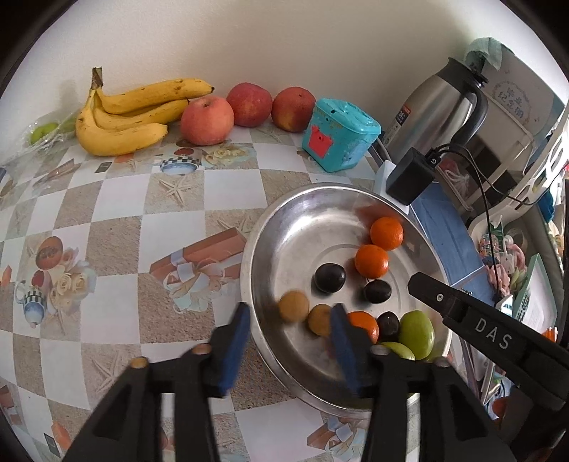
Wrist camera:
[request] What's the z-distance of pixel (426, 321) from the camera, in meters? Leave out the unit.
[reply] 0.175
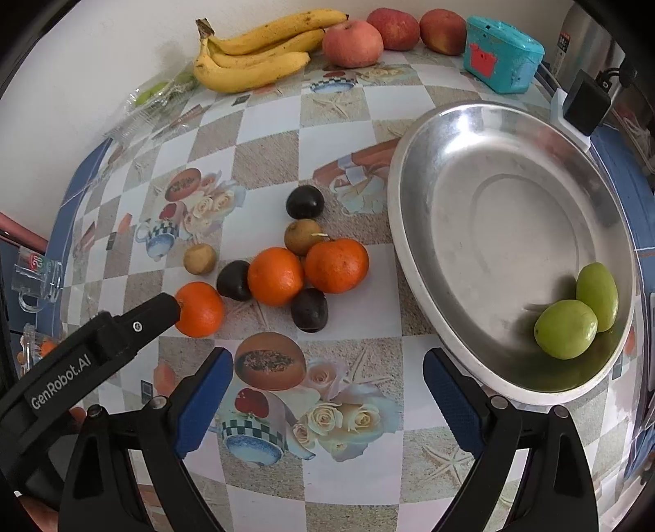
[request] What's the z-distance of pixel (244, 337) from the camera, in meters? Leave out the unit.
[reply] 0.168
